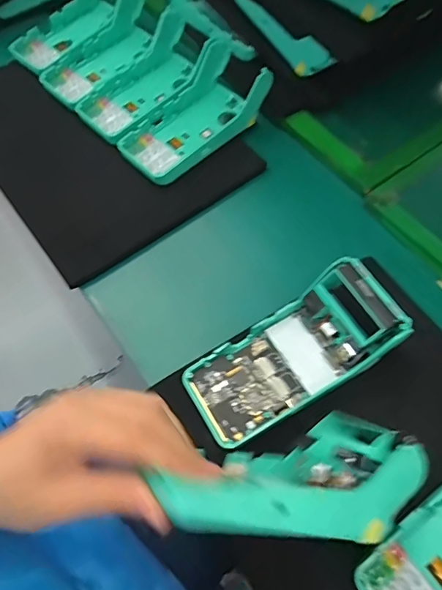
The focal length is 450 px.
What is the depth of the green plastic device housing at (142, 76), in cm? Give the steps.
Opposite edges: (203, 16), (98, 134)
Actual size ≈ 18.2 cm
Size in the image = √((203 - 98)² + (134 - 16)²) = 158 px
Distance from the camera = focal length · actual size / size in the image = 450 · 18.2 / 158 = 51.8 cm
